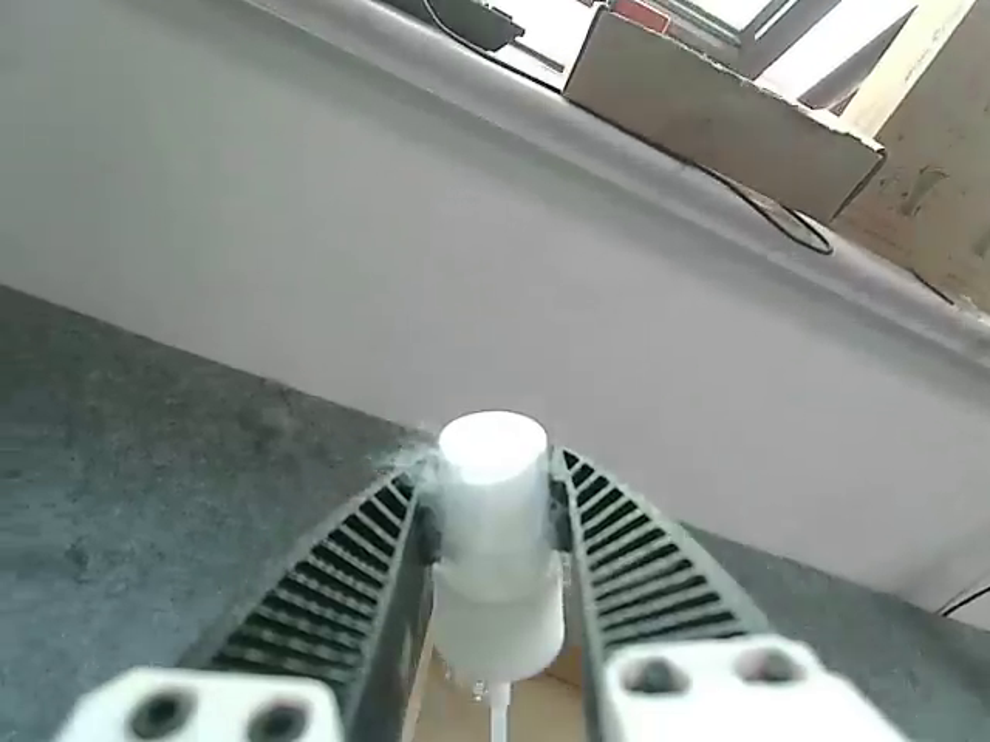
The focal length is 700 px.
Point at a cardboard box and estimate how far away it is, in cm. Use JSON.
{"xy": [638, 78], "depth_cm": 47.7}
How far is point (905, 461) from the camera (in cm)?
62.8
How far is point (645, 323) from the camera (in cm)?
55.3
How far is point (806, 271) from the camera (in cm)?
53.5
